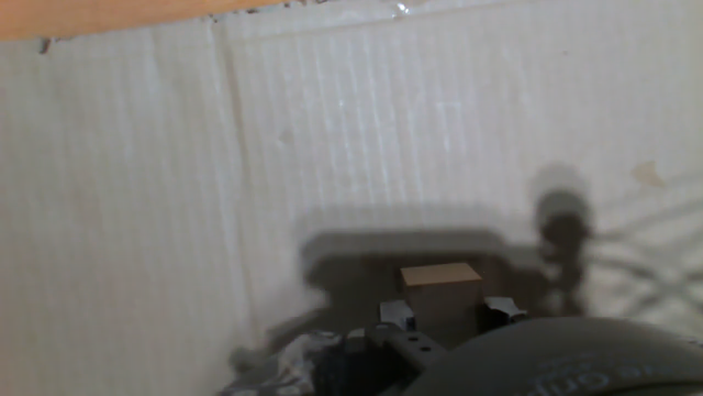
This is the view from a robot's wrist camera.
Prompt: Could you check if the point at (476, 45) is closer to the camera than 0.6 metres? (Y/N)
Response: Y

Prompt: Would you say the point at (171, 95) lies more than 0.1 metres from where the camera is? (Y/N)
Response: Y

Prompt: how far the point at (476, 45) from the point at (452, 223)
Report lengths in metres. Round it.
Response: 0.09 metres

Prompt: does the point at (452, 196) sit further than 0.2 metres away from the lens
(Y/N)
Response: Y

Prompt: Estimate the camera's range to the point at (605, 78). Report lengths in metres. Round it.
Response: 0.24 metres

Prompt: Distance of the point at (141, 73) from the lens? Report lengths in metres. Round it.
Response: 0.23 metres

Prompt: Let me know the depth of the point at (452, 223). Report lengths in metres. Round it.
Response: 0.24 metres

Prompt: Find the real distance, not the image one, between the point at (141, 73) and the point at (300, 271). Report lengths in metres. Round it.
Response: 0.12 metres

